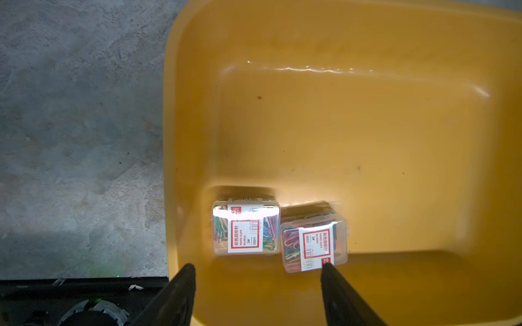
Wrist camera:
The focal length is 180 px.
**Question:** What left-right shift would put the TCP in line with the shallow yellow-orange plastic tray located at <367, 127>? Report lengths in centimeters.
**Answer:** Right: 12.2 centimeters.

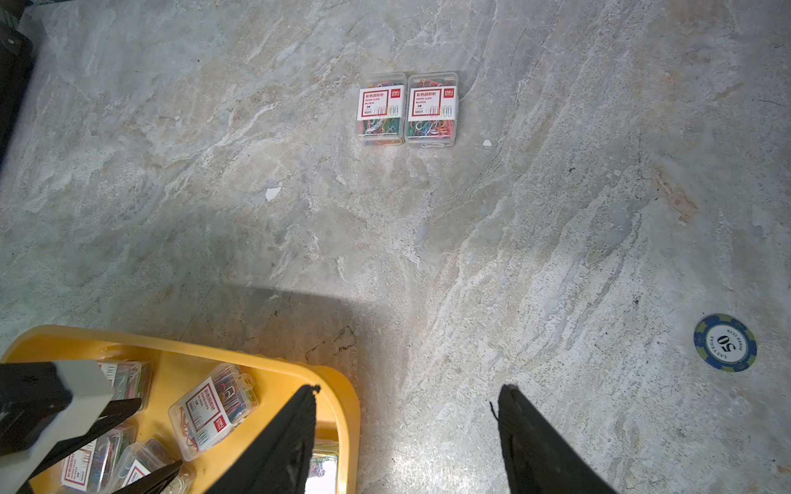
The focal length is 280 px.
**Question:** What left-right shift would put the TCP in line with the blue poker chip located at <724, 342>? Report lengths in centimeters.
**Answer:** Right: 26.0 centimeters.

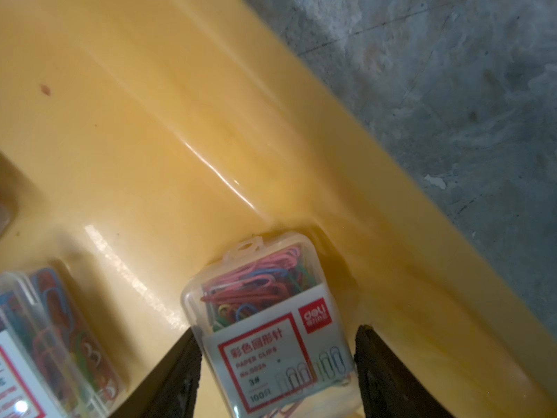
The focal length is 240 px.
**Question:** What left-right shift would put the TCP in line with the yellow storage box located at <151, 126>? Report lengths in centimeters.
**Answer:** Left: 5.4 centimeters.

